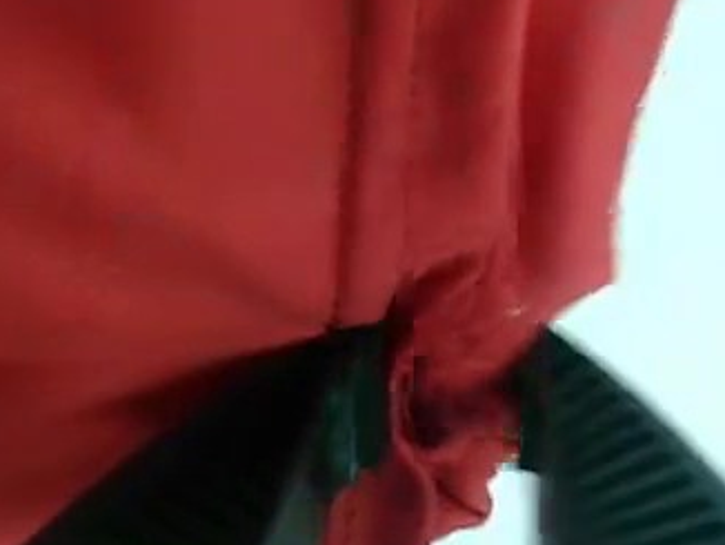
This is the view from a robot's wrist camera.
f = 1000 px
Is pixel (14, 85) more than 6.9 inches from where the picture was taken?
no

Distance from camera to pixel (383, 256): does it exceed 3.3 inches?
yes

depth of pixel (686, 477)
3.9 inches

